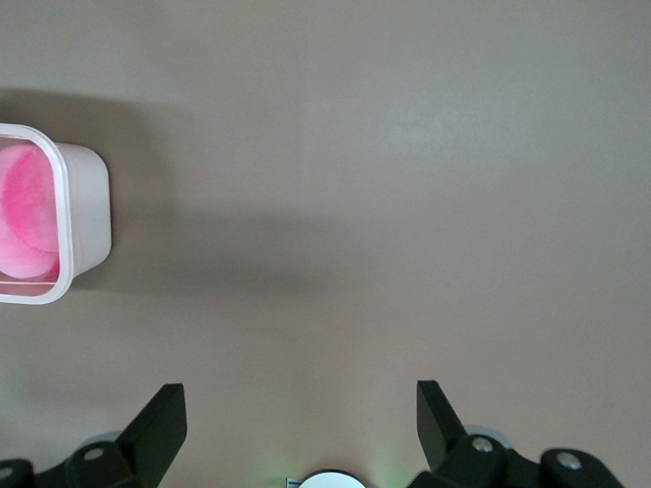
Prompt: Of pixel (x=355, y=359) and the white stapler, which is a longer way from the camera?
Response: I don't see any white stapler in this image.

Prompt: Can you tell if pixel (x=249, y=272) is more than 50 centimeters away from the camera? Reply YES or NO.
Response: YES

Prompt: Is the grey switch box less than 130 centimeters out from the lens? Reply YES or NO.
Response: No grey switch box in view, so I can't say.

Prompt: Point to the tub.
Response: (x=87, y=203)

